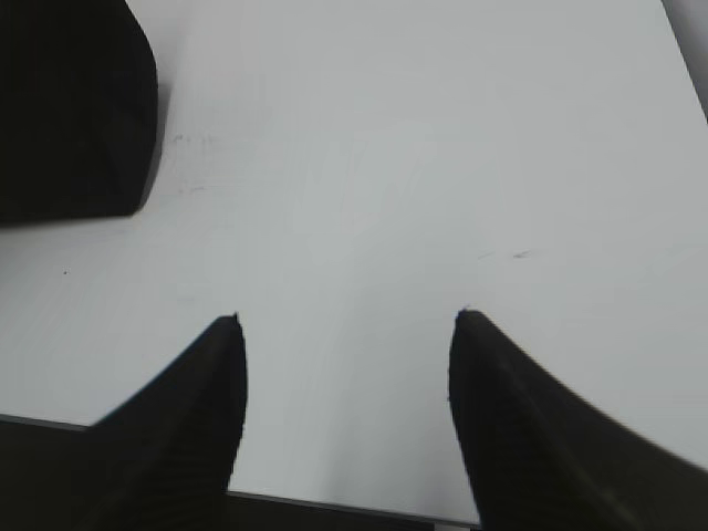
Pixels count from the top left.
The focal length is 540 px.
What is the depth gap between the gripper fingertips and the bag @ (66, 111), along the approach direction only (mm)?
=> 261
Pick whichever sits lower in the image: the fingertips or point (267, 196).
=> the fingertips
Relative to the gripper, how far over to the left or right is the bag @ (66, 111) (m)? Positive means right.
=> -0.178
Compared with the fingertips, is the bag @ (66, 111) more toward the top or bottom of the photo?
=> top
